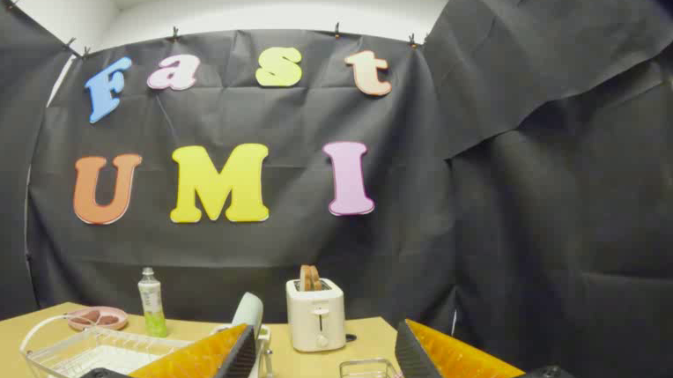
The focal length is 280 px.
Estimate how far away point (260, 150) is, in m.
0.985
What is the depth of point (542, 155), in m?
0.554
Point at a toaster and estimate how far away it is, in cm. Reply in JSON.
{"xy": [315, 315], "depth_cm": 57.7}
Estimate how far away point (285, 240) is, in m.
0.952
